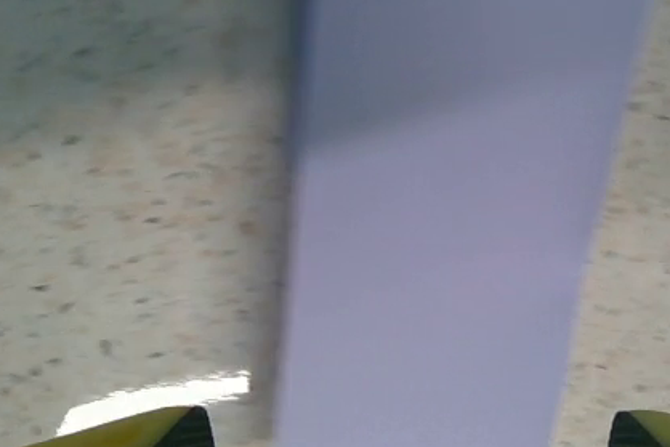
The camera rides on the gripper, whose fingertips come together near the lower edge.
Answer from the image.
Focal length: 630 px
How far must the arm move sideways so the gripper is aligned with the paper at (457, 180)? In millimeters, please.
13 millimeters right
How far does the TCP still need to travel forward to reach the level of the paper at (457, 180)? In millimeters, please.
95 millimeters
